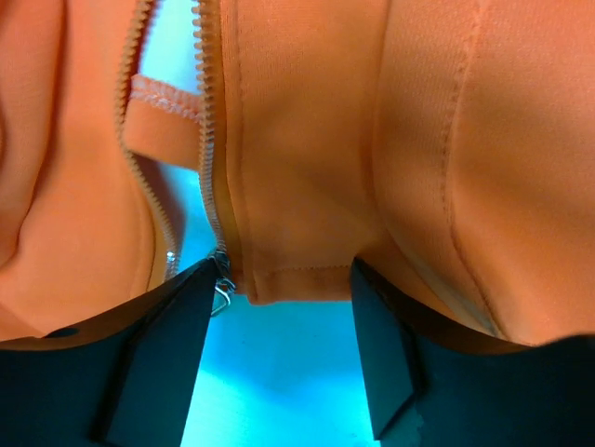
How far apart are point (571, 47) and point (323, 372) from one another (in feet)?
0.49

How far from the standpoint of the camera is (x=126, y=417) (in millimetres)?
73

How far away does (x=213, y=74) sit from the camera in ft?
0.33

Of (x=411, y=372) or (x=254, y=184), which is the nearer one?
(x=411, y=372)

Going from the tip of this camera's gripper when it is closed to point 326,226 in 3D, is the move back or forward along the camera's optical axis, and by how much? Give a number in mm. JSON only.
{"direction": "back", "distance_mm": 23}

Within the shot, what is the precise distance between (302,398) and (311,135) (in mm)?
131

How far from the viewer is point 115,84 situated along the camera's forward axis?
0.372 feet

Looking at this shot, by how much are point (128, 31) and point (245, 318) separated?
0.12 metres

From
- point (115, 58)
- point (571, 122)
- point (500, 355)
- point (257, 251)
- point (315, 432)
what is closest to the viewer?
point (500, 355)

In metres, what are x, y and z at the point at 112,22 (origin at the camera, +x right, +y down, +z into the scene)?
(-0.055, -0.061, 0.107)

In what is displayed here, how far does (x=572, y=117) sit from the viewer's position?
0.296 ft

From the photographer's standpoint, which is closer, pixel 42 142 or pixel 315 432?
pixel 42 142

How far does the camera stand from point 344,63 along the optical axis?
0.10m

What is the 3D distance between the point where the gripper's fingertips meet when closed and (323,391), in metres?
0.07

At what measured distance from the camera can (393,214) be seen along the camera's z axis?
0.379ft

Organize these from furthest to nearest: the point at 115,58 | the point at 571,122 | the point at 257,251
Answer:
1. the point at 257,251
2. the point at 115,58
3. the point at 571,122

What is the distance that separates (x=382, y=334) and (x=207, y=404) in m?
0.13

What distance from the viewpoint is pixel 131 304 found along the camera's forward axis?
0.312 ft

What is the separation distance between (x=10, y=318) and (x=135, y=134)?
12.4 centimetres

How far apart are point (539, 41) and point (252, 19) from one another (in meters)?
0.07

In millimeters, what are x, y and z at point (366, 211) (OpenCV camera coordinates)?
(23, -6, 122)

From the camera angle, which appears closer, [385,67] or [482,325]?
[385,67]

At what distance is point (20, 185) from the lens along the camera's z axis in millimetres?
134

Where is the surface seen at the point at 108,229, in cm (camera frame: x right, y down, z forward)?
(-7.7, 0.0, 14.7)

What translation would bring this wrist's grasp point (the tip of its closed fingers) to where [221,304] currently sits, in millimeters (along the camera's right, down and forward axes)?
(-28, 17, 14)

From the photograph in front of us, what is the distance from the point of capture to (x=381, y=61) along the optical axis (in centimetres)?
9.7

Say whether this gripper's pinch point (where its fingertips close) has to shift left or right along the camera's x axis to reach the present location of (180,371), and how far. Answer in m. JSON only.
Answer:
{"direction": "left", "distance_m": 0.027}
